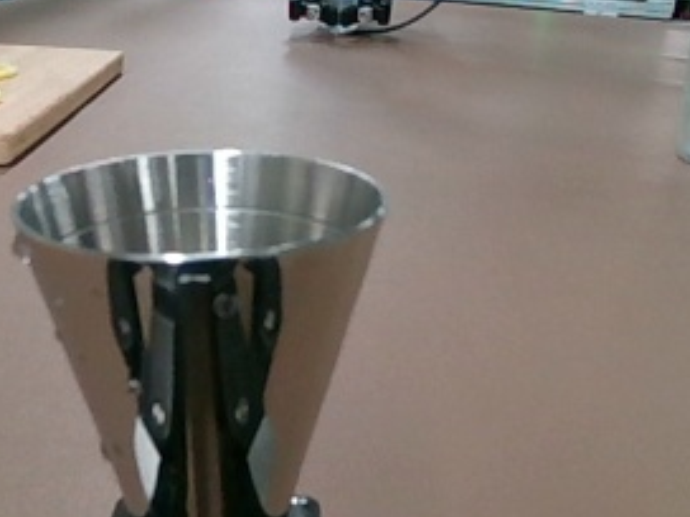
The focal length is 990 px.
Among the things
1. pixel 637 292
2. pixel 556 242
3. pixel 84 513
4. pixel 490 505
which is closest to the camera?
pixel 84 513

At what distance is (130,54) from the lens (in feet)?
3.111

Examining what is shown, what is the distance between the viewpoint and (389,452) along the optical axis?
0.972 ft

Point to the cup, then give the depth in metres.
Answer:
(196, 302), 0.113 metres

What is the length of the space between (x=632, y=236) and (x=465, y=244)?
0.325 ft

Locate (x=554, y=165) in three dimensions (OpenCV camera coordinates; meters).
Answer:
(0.136, -0.062, 0.653)

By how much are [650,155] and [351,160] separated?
0.234 meters

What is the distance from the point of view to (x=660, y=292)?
446 millimetres

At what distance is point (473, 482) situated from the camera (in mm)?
285

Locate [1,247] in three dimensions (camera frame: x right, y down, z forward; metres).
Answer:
(-0.151, -0.005, 0.422)

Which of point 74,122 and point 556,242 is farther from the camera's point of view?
point 74,122

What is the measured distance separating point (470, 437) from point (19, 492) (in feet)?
0.441

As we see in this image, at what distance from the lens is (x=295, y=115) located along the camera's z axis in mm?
734

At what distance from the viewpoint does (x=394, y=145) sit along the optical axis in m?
0.669

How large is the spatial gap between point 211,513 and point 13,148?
450 millimetres

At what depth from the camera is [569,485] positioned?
289 millimetres

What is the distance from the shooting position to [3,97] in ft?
2.021

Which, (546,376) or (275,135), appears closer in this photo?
(546,376)
